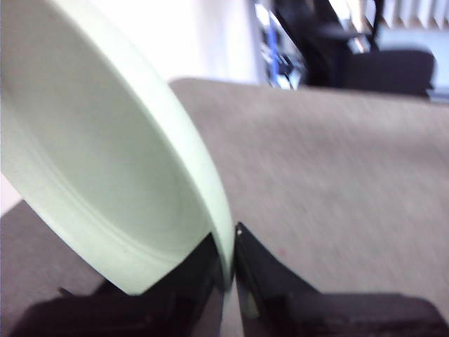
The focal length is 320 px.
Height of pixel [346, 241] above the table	0cm
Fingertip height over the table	31cm
